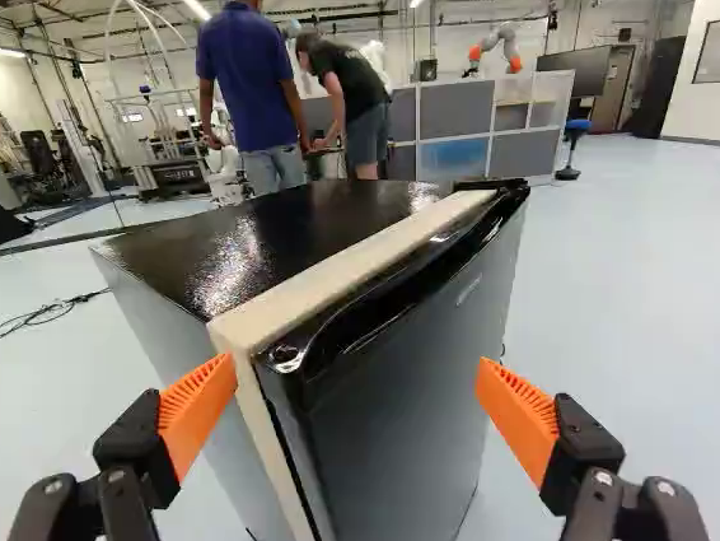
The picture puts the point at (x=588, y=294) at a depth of 1.6 m.
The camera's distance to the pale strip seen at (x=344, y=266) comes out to 0.3 m.
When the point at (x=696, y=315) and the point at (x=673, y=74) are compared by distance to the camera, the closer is the point at (x=696, y=315).
